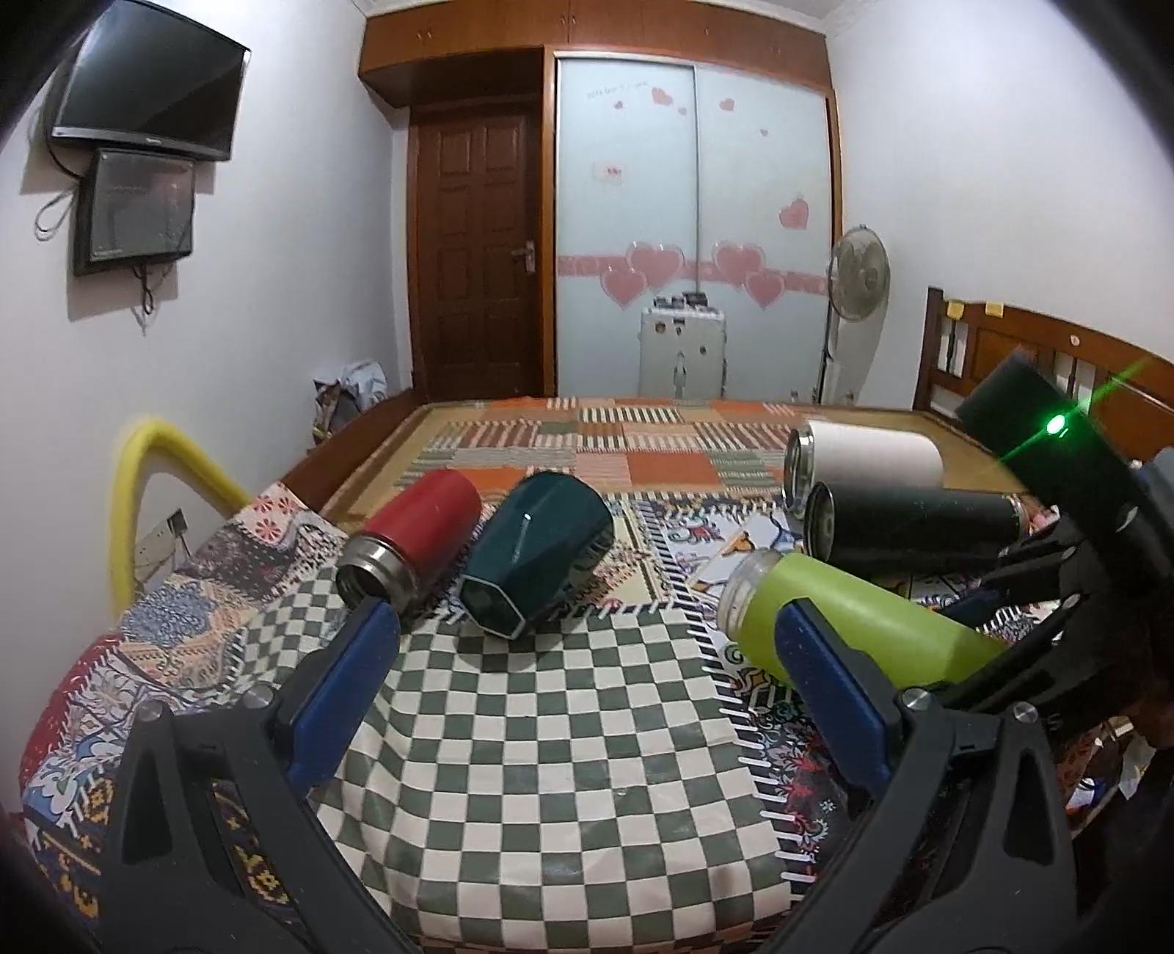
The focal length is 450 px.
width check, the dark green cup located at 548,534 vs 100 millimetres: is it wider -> Nope
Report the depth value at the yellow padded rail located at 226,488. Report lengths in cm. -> 103.3 centimetres
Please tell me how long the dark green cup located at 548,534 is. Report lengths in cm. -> 10.2 centimetres
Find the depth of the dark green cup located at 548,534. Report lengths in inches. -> 9.4 inches
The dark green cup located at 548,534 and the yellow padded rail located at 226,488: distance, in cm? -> 133.0 centimetres
